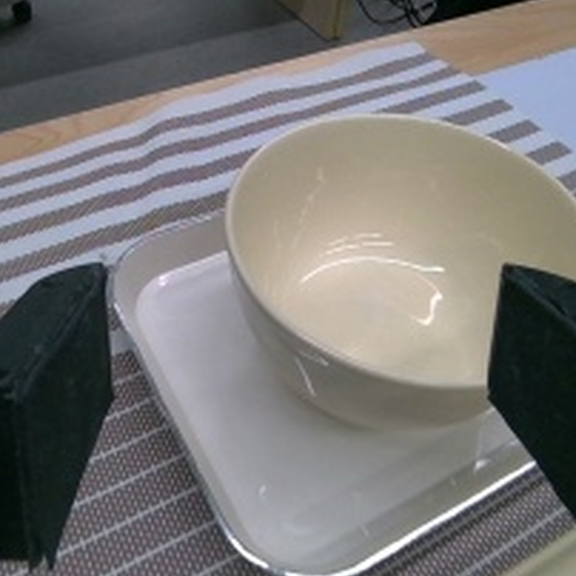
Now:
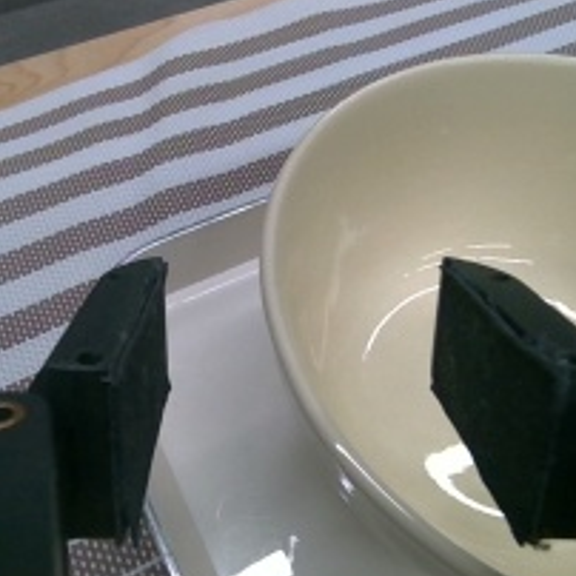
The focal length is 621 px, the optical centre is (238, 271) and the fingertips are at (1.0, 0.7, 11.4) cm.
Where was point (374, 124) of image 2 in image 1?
[294, 154]
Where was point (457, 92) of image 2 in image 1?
[345, 135]
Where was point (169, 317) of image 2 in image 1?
[151, 299]
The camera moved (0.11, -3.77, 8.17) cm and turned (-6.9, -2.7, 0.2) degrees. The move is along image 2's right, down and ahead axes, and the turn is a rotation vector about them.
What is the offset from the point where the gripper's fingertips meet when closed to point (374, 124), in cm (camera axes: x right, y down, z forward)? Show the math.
Same point in image 1: (294, 154)
Lens distortion: small
Corrected for the turn = (294, 154) rotated by (6.9, 2.7, -0.2) degrees = (325, 73)
Parallax in y = 73 - 124 = -51 px
Pixels from centre = 73 - 271 = -198 px
Depth = (focal length * move down - pixels from centre * move ahead) / parallax = (621 * (-3.77) - (-198) * 8.17) / (-51) = (-2341.17 - (-1617.66)) / (-51) = -723.51 / (-51) = 14.2 cm
Right of the camera = (x - centre x) * depth / focal length = (374 - 238) * 14.2 / 621 = 3.1 cm
Down from the camera = (y - centre y) * depth / focal length = (124 - 271) * 14.2 / 621 = -3.4 cm
From the fingertips = (right, down, depth) - fingertips = (3.1, -3.4, 14.2) - (1.0, 0.7, 11.4) = (2.1, -4.1, 2.8) cm
Would the fingertips close on that exact spot? no
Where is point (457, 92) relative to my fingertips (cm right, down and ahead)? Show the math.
Same point in image 1: (345, 135)
Lens distortion: small
Corrected for the turn = (345, 135) rotated by (6.9, 2.7, -0.2) degrees = (379, 52)
Parallax in x = 379 - 457 = -78 px
Pixels from centre = 379 - 238 = 141 px
Depth = (focal length * move right - pixels from centre * move ahead) / parallax = (621 * 0.11 - 141 * 8.17) / (-78) = (68.31 - 1151.97) / (-78) = -1083.66 / (-78) = 13.9 cm
Right of the camera = (x - centre x) * depth / focal length = (457 - 238) * 13.9 / 621 = 4.9 cm
Down from the camera = (y - centre y) * depth / focal length = (92 - 271) * 13.9 / 621 = -4.0 cm
From the fingertips = (right, down, depth) - fingertips = (4.9, -4.0, 13.9) - (1.0, 0.7, 11.4) = (3.9, -4.7, 2.5) cm
Would the fingertips close on that exact spot? no
